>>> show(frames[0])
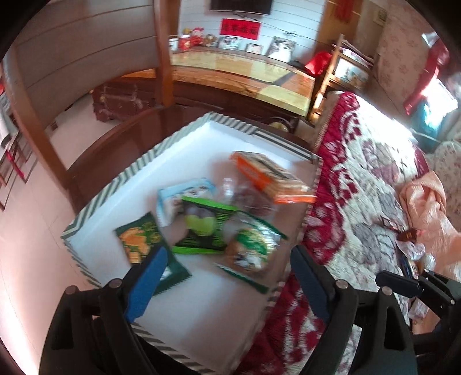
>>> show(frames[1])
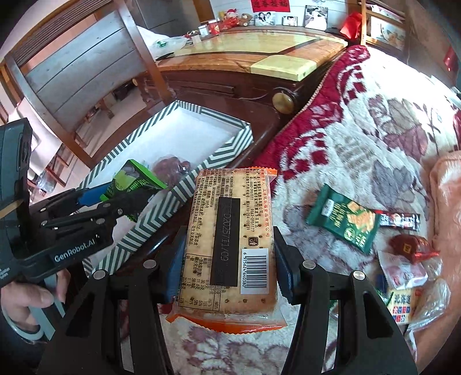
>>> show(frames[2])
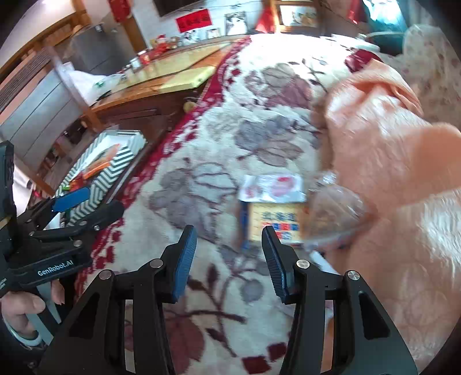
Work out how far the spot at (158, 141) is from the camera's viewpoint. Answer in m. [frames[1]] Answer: 0.342
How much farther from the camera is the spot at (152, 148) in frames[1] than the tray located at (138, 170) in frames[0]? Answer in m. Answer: 0.113
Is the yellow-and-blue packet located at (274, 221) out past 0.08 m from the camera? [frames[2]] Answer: yes
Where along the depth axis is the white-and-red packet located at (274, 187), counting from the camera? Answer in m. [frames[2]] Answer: 0.197
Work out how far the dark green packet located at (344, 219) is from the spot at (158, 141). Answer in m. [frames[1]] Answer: 0.355
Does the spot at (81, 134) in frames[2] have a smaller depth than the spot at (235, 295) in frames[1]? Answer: no
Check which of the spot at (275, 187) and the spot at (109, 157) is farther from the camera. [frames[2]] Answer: spot at (109, 157)
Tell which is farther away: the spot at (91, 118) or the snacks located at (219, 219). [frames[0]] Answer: spot at (91, 118)
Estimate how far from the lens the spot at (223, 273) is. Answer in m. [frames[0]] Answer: 0.174
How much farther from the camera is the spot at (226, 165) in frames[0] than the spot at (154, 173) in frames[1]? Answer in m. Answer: 0.041
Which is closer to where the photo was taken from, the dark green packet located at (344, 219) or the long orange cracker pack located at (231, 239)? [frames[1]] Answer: long orange cracker pack
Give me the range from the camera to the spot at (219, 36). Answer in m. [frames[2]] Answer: 1.416
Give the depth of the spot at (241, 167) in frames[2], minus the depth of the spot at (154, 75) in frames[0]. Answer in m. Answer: -0.061
